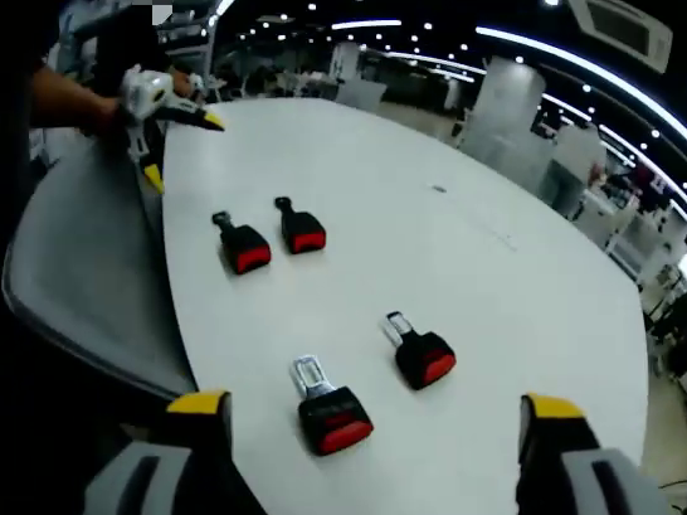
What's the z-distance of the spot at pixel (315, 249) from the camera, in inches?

roughly 14.2 in

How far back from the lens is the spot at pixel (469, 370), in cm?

roughly 23.7 cm

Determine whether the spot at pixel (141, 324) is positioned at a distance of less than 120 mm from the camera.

no

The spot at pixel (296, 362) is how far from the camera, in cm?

roughly 22.8 cm

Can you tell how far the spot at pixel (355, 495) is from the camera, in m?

roughly 0.138 m

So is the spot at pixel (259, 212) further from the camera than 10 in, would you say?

yes

